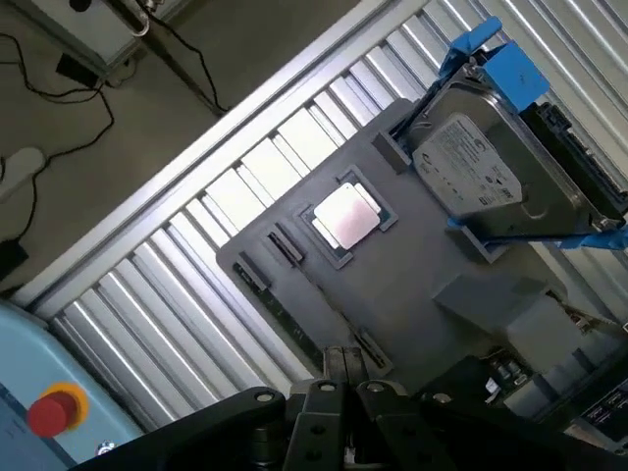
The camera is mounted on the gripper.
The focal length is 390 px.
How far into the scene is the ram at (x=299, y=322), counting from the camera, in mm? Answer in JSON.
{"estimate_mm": 318}

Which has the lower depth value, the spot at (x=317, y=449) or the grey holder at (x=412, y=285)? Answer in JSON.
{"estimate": "spot at (x=317, y=449)"}

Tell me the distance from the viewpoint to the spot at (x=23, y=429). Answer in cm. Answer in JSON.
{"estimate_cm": 30}

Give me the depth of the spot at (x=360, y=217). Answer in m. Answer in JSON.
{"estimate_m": 0.30}

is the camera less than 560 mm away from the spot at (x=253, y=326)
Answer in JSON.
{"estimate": true}

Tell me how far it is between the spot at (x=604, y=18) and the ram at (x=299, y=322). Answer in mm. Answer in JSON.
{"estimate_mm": 362}

